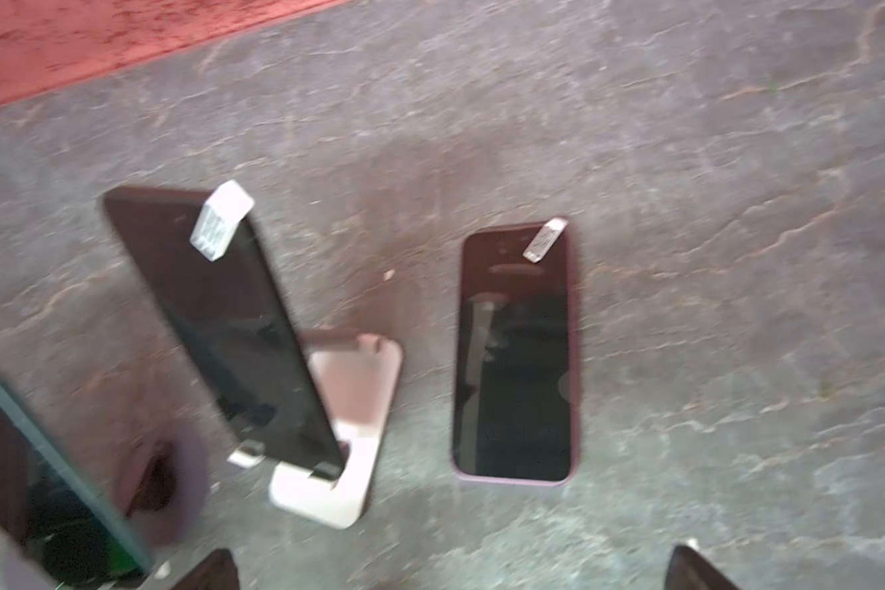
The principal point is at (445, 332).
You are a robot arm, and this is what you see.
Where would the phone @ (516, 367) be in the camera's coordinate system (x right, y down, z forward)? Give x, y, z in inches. (1.7, 0.9, 10.5)
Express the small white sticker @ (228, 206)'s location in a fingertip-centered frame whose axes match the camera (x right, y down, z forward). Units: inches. (-2.8, -3.4, 2.0)
